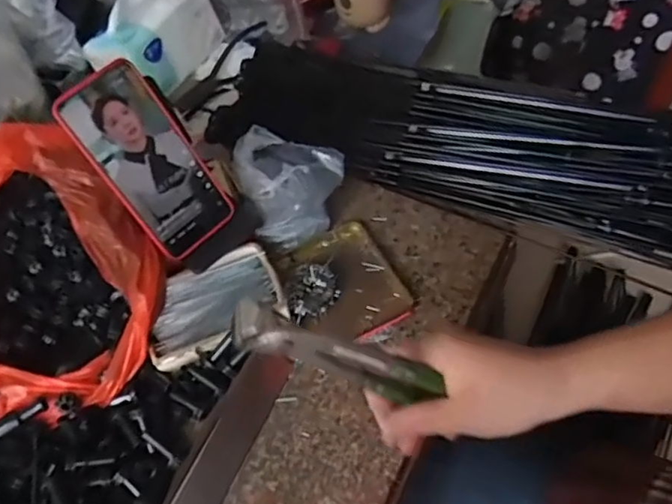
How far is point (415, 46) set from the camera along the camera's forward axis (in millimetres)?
855

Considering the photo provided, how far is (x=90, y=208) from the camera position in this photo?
50.2cm

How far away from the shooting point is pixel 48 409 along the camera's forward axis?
457 mm

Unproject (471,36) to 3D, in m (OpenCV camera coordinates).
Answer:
(0.237, -0.380, 1.063)

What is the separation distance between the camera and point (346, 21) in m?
0.85

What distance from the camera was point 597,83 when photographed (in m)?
1.31

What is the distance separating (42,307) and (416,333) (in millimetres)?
336

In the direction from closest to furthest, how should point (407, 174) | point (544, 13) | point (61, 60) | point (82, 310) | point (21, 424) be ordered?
point (21, 424)
point (82, 310)
point (407, 174)
point (61, 60)
point (544, 13)

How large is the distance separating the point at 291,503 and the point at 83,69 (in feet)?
1.82

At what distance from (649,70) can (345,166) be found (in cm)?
97.4

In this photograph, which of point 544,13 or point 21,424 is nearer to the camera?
point 21,424

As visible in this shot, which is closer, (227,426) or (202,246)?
(227,426)

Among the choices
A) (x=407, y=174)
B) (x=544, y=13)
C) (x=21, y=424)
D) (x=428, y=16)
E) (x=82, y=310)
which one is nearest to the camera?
(x=21, y=424)

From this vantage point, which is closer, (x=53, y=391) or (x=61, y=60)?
(x=53, y=391)

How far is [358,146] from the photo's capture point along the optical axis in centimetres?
59.9

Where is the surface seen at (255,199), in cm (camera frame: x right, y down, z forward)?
(-8.1, -5.1, 57.5)

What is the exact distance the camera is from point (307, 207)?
543 mm

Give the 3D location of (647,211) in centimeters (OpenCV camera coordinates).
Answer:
(26.0, -3.3, 50.8)

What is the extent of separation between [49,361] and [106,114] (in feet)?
0.71

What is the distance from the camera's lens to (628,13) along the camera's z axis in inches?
47.76

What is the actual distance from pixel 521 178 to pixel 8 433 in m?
0.49

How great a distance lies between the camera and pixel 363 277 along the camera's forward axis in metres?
0.54

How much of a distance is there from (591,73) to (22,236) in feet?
3.93
